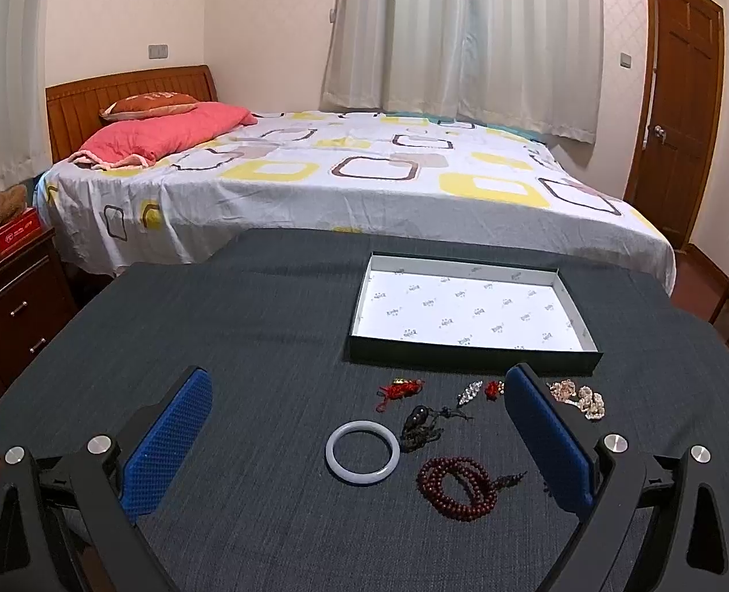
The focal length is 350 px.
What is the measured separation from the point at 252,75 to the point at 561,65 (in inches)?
75.19

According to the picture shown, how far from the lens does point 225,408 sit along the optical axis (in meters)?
0.347

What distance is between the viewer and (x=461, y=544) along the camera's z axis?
23.6 cm

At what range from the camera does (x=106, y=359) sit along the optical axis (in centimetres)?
37.8

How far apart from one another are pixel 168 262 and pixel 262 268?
454 mm

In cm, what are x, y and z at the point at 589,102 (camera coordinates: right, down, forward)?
(135.7, -111.5, 155.4)

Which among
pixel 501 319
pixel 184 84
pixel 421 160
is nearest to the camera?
pixel 501 319

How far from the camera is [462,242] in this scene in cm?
71.2

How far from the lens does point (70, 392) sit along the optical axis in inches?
12.64

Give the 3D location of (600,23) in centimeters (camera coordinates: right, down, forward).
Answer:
(141.3, -155.2, 124.2)

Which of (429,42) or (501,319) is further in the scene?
(429,42)

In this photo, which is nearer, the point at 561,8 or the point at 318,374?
the point at 318,374

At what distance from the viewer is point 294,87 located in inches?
74.35

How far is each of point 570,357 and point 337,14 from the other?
210.7 centimetres

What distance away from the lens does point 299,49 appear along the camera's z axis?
5.725ft

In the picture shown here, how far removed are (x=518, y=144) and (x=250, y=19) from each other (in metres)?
1.795

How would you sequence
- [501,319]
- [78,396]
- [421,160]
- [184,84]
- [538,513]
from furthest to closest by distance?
[184,84]
[421,160]
[501,319]
[78,396]
[538,513]

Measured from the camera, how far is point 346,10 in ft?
4.949

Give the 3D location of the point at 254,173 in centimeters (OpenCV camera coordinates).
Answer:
(-28.1, -31.1, 83.8)

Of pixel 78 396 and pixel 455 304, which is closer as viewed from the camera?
pixel 78 396

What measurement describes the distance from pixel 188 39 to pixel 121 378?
2261mm

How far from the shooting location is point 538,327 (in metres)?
0.470

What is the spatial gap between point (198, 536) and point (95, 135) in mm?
1497
